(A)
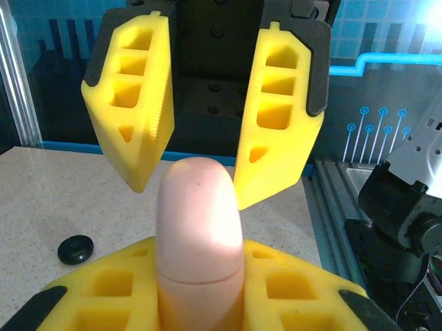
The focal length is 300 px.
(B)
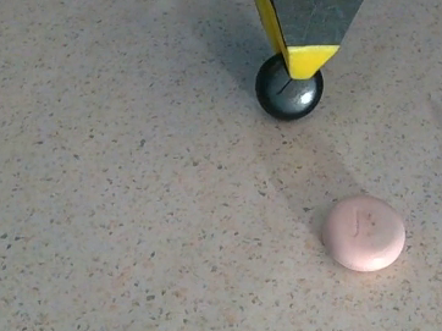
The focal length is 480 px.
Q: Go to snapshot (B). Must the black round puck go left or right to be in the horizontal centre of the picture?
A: left
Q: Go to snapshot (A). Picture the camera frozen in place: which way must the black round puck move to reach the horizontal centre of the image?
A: right
